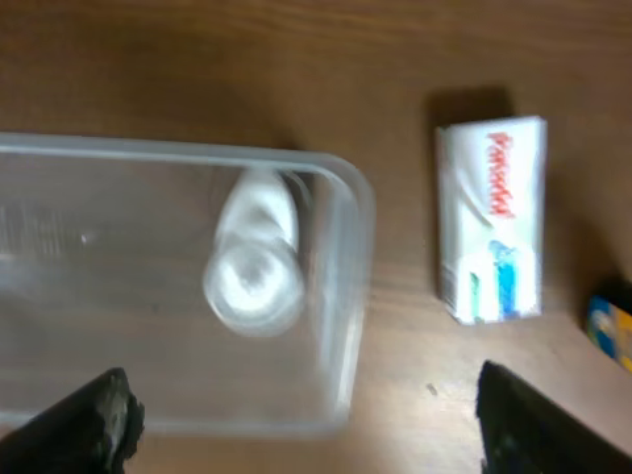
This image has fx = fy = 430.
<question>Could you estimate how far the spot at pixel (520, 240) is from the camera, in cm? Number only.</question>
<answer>26.5</answer>
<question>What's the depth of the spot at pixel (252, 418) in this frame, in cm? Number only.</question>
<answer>31.8</answer>
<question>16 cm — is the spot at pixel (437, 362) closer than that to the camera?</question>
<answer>no</answer>
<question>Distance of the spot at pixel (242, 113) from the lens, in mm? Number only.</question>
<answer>260</answer>
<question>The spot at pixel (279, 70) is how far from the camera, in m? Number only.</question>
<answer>0.255</answer>
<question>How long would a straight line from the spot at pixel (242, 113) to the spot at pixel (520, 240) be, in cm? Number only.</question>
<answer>18.5</answer>
